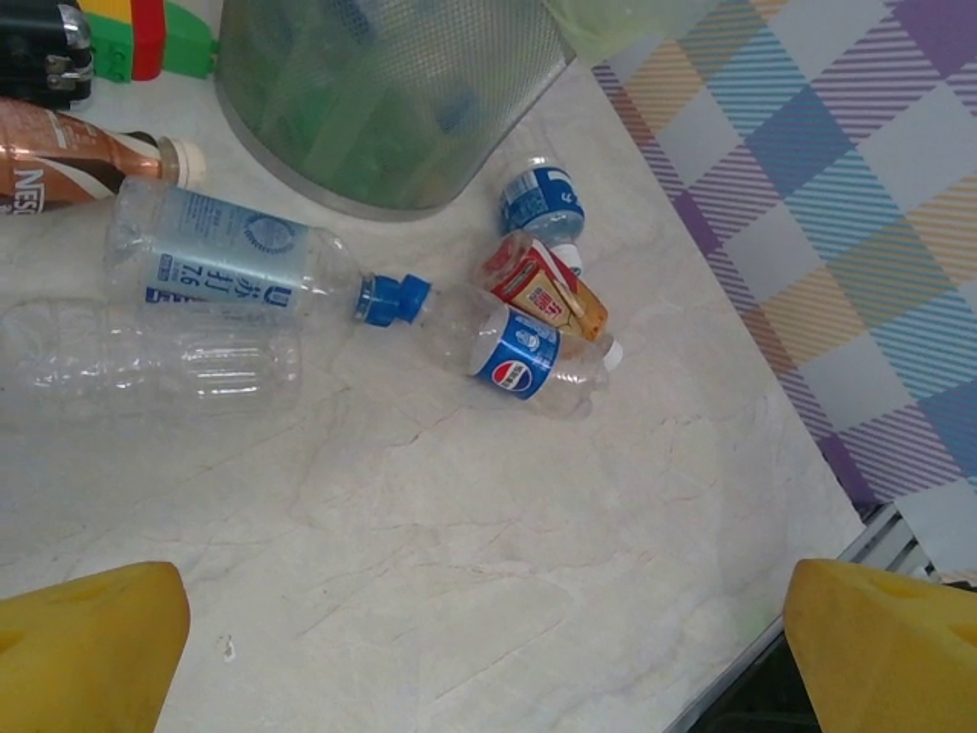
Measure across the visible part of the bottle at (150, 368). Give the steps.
Real size ≈ 5.0 cm
Edge pixels: (150, 307), (150, 413)
Size in the image = 413 − 307 = 106 px
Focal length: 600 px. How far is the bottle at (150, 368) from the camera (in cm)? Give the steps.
Depth = focal length × real size / size in the image = 600 × 5.0 / 106 = 28.3 cm
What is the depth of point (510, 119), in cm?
42.3
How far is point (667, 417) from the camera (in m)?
0.53
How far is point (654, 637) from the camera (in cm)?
41.5
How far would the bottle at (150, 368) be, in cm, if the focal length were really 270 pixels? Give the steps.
Depth = focal length × real size / size in the image = 270 × 5.0 / 106 = 12.7 cm
